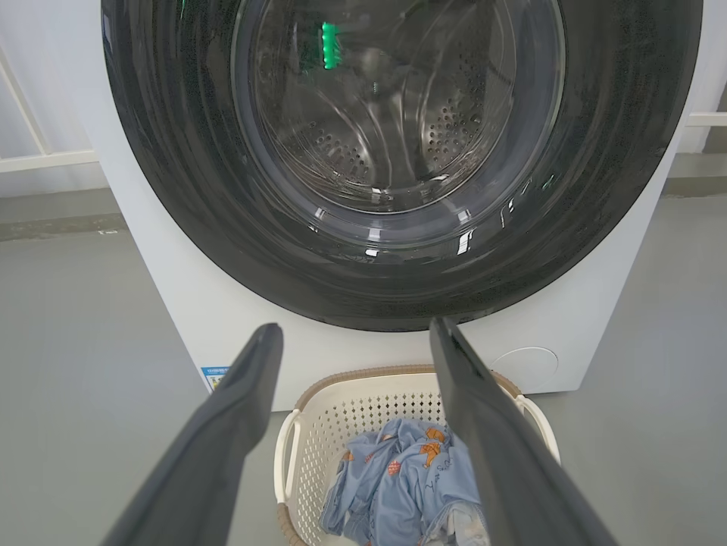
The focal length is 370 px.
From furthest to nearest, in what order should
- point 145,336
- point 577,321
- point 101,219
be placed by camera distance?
point 101,219, point 145,336, point 577,321

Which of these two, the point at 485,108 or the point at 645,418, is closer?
the point at 485,108

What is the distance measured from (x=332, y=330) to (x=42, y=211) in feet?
3.692

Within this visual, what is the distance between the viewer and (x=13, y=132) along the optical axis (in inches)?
39.61

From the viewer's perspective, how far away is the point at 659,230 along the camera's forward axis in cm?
96.3

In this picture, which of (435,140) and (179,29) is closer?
(179,29)

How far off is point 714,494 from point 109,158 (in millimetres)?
796

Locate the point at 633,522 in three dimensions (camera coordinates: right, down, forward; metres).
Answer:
(0.323, 0.299, 0.433)

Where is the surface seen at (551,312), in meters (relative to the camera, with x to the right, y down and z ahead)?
(0.239, 0.051, 0.473)

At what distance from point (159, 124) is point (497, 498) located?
0.358 m

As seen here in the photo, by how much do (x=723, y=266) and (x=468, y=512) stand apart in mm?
878

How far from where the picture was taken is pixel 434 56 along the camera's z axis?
344 millimetres

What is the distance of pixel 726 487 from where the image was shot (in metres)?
0.451

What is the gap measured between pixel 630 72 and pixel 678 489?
505mm

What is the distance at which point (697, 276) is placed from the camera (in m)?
0.796

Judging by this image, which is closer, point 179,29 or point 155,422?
point 179,29

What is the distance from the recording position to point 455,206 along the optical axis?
1.343 feet

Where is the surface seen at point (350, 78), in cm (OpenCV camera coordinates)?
(-1.3, -18.8, 35.7)

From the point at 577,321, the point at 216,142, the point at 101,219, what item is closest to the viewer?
the point at 216,142

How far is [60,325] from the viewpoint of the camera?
2.613ft

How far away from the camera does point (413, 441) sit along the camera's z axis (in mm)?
472

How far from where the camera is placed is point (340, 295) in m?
0.409

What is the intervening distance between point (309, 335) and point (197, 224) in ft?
0.641
